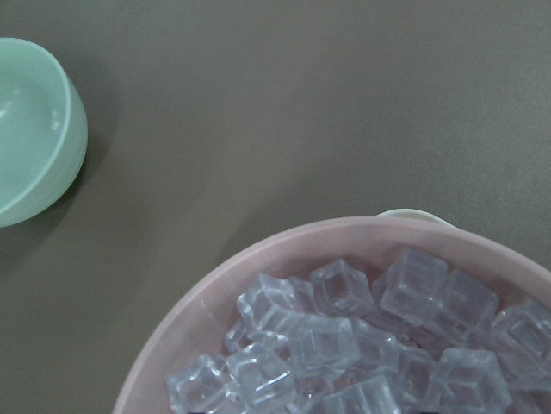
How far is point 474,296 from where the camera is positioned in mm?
168

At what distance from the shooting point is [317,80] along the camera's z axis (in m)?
0.294

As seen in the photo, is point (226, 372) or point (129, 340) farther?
point (129, 340)

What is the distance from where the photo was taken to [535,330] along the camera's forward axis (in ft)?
0.505

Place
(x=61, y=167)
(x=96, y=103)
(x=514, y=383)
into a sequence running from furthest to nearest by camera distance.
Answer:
(x=96, y=103) → (x=61, y=167) → (x=514, y=383)

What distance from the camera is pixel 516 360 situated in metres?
0.158

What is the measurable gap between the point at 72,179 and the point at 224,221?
0.358ft

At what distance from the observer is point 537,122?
0.859ft

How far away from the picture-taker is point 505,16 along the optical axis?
287 millimetres

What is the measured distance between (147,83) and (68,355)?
206 mm

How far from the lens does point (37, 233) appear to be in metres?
0.292

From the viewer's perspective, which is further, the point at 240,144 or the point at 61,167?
the point at 240,144

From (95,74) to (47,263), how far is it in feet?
0.509

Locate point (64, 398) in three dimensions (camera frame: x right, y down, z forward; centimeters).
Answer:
(-13.6, 12.4, 25.5)

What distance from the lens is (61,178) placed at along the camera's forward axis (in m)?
0.259

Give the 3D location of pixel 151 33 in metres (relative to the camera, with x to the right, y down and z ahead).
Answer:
(-0.103, -0.143, 0.330)

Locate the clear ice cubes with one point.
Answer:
(339, 346)
